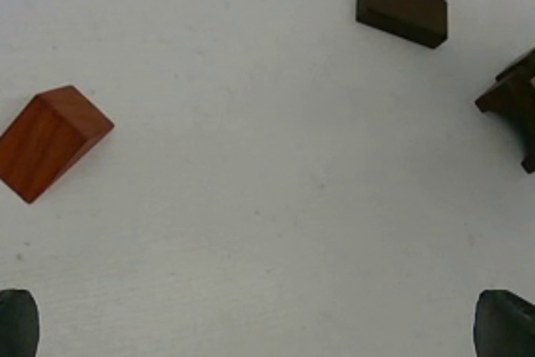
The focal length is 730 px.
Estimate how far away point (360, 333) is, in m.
0.391
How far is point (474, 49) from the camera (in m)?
0.497
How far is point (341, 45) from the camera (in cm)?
44.7
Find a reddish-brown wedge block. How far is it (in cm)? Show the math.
Pixel: (47, 141)
Edges: (4, 181), (86, 99)
Span in the image = sqrt((86 - 4)^2 + (181 - 99)^2) = 116 px
True span: about 5.5 cm
Distance = focal length * true span / span in the image = 730 * 5.5 / 116 = 34.6 cm
